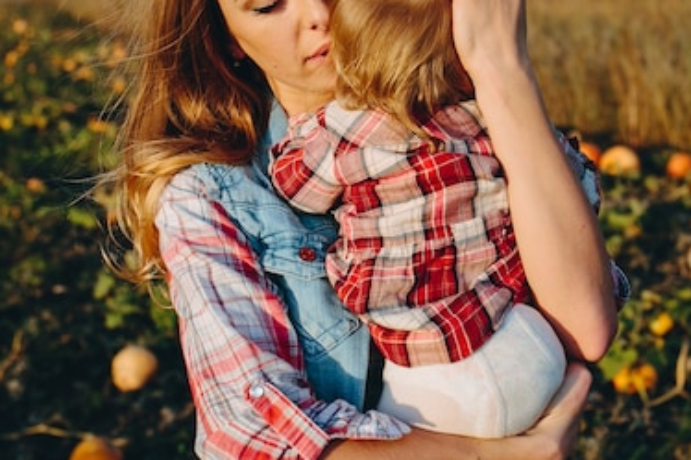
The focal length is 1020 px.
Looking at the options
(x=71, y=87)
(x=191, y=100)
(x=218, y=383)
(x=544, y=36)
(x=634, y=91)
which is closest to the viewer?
(x=218, y=383)

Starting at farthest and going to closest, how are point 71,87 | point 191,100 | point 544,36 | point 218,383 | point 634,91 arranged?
point 71,87 > point 544,36 > point 634,91 > point 191,100 > point 218,383

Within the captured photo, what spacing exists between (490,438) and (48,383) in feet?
10.6

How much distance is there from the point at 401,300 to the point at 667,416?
2567 mm

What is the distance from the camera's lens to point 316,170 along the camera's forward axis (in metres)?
1.65

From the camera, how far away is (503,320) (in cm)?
156

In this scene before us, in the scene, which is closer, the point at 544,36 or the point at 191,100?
the point at 191,100

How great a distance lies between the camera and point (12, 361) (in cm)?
447

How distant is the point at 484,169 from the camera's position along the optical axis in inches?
62.3

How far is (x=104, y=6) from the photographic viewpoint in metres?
2.59

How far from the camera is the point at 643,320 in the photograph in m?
4.42

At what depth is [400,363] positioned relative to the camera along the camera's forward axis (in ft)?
5.20

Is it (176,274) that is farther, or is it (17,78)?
(17,78)

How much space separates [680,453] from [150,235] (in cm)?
236

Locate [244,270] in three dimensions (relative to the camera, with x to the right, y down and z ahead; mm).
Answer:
(-150, 60, 1559)

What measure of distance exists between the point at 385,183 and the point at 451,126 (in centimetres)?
14

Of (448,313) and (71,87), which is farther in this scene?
(71,87)

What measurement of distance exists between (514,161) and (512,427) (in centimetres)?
40

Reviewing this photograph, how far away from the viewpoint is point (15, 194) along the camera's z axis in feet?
20.2

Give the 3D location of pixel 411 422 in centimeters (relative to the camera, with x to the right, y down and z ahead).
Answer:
(10, 29, 156)

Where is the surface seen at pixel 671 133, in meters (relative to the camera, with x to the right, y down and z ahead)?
(2.12, -0.62, 6.49)

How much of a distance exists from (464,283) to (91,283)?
3.91 metres

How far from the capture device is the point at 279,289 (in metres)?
1.62
